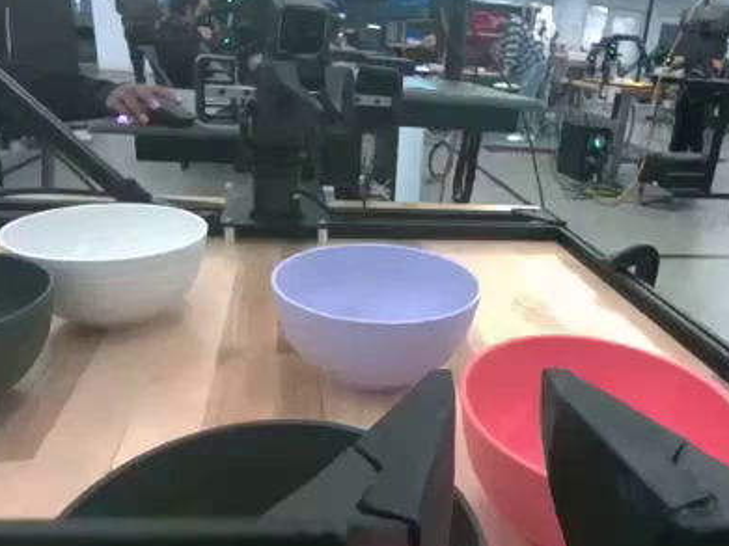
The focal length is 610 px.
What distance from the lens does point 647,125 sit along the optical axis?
4569 mm

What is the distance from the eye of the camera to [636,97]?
4.39 meters

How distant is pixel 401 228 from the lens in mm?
770

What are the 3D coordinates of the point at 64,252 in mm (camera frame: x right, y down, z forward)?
(-257, -17, 558)

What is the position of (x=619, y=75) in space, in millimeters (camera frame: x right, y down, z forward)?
(1927, -1493, 4375)

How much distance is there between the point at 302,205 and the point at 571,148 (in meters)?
4.37

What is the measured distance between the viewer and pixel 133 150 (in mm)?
1084

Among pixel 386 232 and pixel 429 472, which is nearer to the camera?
pixel 429 472

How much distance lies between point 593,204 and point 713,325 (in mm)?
1996

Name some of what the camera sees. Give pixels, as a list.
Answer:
- red bowl (509, 433)
- black bowl (271, 491)

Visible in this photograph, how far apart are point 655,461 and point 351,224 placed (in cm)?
69.7

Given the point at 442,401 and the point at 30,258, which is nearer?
the point at 442,401

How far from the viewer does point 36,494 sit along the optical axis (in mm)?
335

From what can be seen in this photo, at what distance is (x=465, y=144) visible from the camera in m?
1.49

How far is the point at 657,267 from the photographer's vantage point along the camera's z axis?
66.9 cm

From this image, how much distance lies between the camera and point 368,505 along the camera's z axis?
0.197 feet

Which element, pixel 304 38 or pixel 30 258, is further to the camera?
pixel 304 38

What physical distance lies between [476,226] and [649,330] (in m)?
0.29
